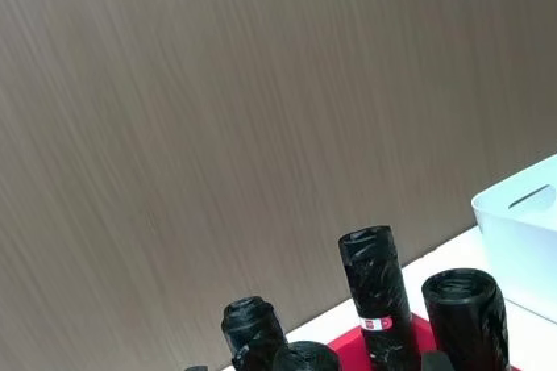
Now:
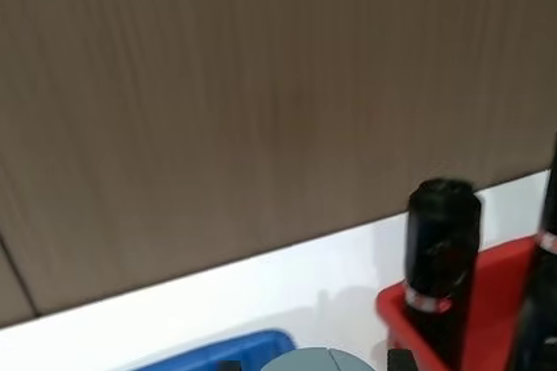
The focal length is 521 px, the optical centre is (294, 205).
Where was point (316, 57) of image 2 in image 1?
[177, 223]
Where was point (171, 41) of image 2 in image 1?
[56, 243]
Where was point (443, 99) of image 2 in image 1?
[299, 225]
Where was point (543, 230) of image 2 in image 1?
[359, 315]
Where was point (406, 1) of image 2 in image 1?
[237, 165]
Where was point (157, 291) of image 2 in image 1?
out of view
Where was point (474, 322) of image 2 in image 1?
out of view
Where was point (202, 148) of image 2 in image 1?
[102, 316]
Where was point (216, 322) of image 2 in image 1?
out of view
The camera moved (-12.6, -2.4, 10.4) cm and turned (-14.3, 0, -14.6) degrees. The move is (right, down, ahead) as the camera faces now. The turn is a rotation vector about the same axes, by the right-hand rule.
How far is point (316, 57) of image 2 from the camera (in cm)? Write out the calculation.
Same point in image 1: (177, 223)
Lens distortion: small
Without the rotation = (177, 223) rotated by (14.3, 0, 14.6) degrees = (190, 61)
Shift in x = 190 - 316 = -126 px
Pixels from centre = 190 - 294 = -104 px
Depth = (focal length * move right - pixels from centre * move ahead) / shift = (521 * (-12.6) - (-104) * 10.4) / (-126) = (-6564.6 - (-1081.6)) / (-126) = -5483 / (-126) = 43.5 cm
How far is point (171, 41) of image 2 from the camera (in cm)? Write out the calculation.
Same point in image 1: (56, 243)
Lens distortion: small
Without the rotation = (56, 243) rotated by (14.3, 0, 14.6) degrees = (64, 50)
Shift in x = 64 - 171 = -107 px
Pixels from centre = 64 - 294 = -230 px
Depth = (focal length * move right - pixels from centre * move ahead) / shift = (521 * (-12.6) - (-230) * 10.4) / (-107) = (-6564.6 - (-2392)) / (-107) = -4172.6 / (-107) = 39.0 cm
